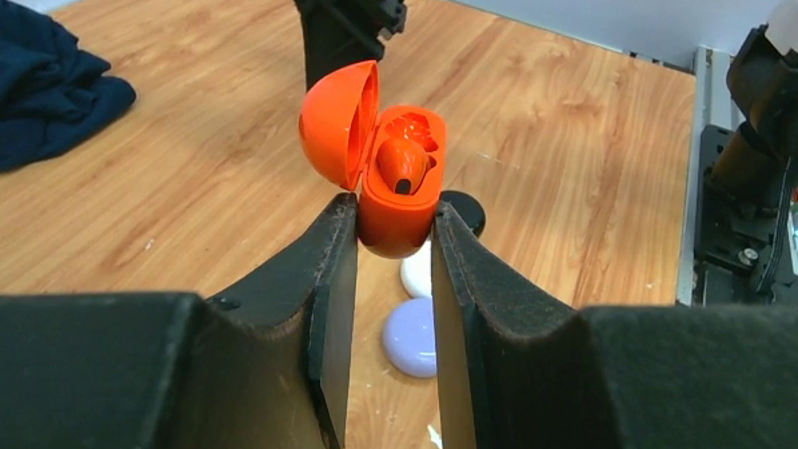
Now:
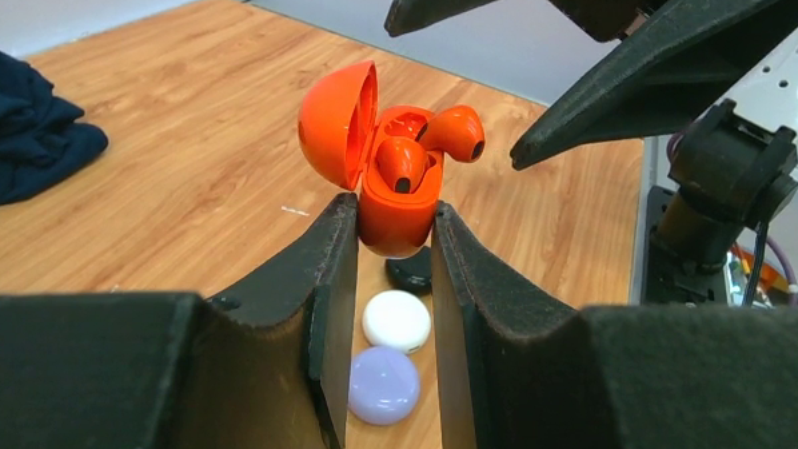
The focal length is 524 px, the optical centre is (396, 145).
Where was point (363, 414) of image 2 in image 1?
[404, 367]
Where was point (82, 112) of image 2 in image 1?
[108, 66]
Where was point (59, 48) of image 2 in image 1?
[83, 1]
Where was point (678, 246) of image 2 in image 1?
[736, 189]
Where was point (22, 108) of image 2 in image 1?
[47, 63]
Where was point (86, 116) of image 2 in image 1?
[112, 70]
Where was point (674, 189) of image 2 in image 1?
[731, 127]
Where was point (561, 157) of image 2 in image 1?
[606, 96]
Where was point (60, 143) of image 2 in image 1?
[89, 98]
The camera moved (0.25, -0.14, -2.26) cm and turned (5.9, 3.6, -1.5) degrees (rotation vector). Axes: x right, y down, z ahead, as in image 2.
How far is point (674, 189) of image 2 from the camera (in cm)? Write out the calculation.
In image 1: (731, 127)
Lens distortion: small
Corrected for the turn = (731, 127) rotated by (-5.9, -3.6, 1.5) degrees = (687, 189)
Parallax in x = 687 - 674 = 13 px
Pixels from centre = 687 - 396 = 291 px
Depth = (focal length * move right - pixels from centre * move ahead) / parallax = (524 * 0.25 - 291 * (-2.26)) / 13 = (131 - (-657.66)) / 13 = 788.66 / 13 = 60.7 cm
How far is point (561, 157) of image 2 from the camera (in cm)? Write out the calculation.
In image 1: (606, 96)
Lens distortion: small
Corrected for the turn = (606, 96) rotated by (-5.9, -3.6, 1.5) degrees = (568, 156)
Parallax in x = 568 - 561 = 7 px, too small to triangulate
Depth by eye ~ 62.4 cm
